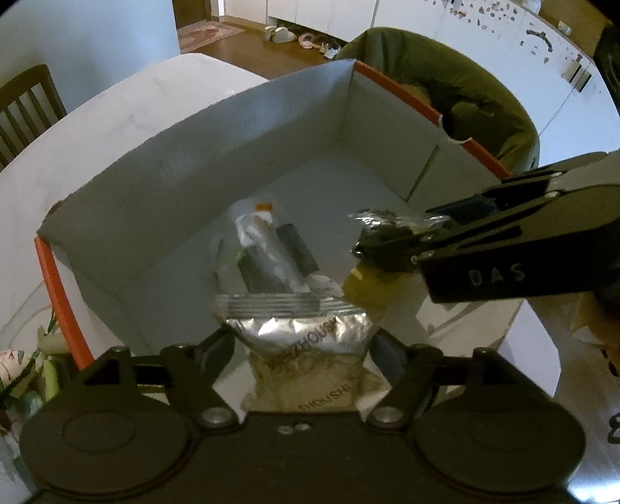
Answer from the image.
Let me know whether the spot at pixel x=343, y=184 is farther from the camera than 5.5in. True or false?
True

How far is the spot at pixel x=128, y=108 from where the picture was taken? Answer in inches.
11.7

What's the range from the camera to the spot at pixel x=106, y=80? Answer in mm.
691

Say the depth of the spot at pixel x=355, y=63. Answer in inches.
8.0

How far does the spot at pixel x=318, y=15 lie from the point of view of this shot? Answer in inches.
56.3

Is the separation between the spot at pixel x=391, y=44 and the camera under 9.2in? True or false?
False

